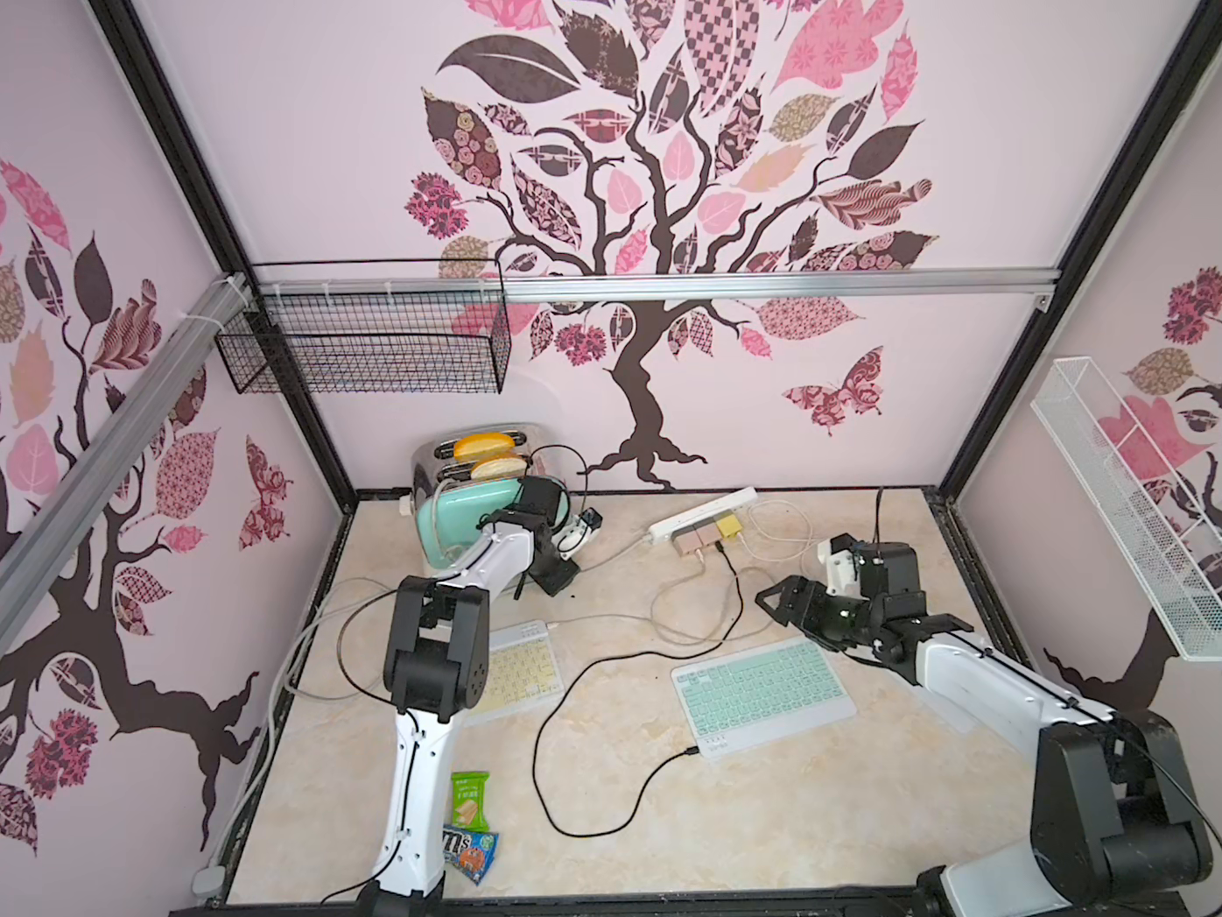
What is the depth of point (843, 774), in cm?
88.9
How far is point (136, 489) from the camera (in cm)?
74.3
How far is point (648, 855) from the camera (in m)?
0.82
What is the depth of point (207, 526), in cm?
86.2
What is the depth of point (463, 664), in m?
0.63
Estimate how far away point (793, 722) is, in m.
0.94
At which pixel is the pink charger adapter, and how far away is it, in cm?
(690, 543), 113.1 cm
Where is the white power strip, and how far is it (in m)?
(660, 533), 1.130 m
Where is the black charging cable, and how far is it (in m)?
(727, 560), 1.130 m
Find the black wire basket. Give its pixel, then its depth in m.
(421, 326), 0.957 m
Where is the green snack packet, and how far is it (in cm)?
(470, 793), 86.0 cm
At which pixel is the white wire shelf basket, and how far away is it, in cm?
(1205, 598), 67.7 cm
